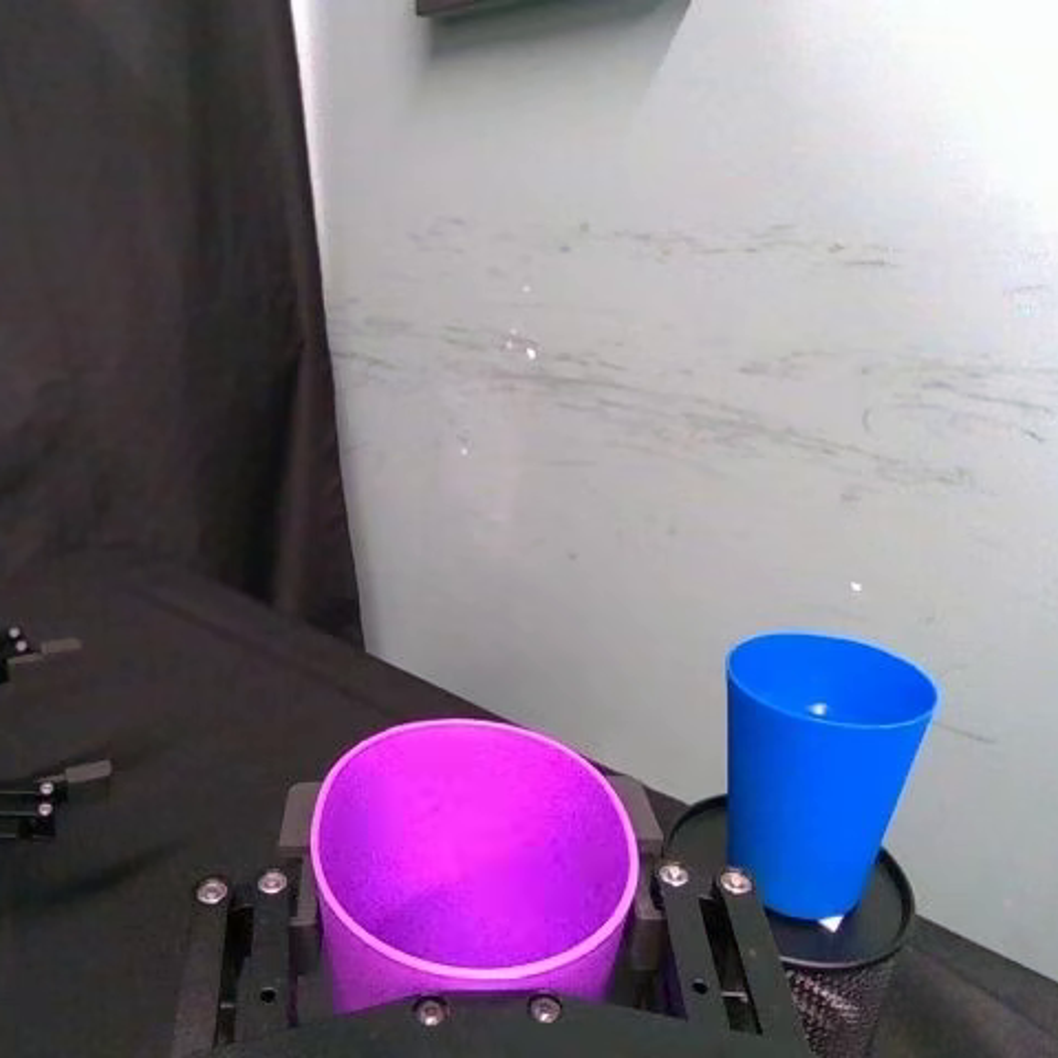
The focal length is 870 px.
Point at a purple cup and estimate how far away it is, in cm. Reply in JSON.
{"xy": [474, 849], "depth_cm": 16.6}
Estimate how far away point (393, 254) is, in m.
0.92
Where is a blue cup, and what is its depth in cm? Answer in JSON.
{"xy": [851, 761], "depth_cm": 25.8}
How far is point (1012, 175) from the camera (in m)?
0.52
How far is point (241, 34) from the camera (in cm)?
83.9
